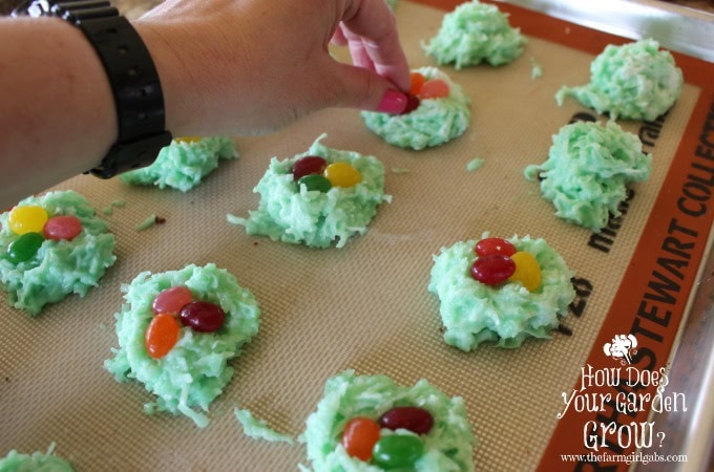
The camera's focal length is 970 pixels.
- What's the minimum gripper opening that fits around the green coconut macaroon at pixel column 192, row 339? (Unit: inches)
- Something like 1.8 in.
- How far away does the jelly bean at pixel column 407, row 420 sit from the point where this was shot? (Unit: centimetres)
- It's 32.4 cm away.
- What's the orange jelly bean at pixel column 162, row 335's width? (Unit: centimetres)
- 1.2 cm wide.
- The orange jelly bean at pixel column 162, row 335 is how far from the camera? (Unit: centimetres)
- 35.2 cm, roughly.
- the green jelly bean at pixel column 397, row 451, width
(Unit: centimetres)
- Probably around 1.1 cm.
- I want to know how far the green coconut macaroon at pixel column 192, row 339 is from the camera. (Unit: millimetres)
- It's roughly 355 mm from the lens.
